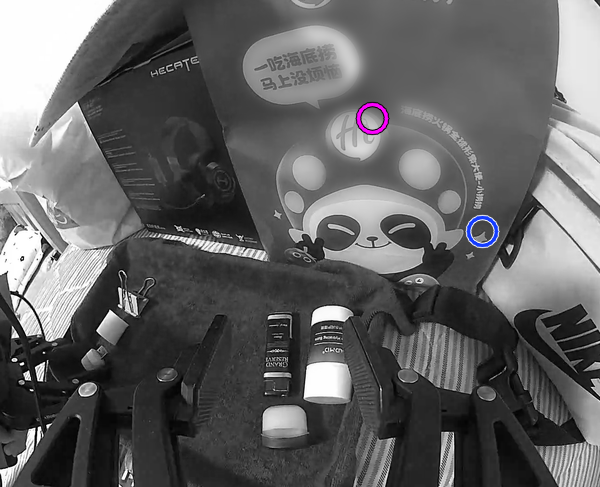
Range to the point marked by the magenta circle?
153 mm
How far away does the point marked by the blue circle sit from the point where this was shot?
178 mm
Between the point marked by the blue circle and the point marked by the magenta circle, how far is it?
118 mm
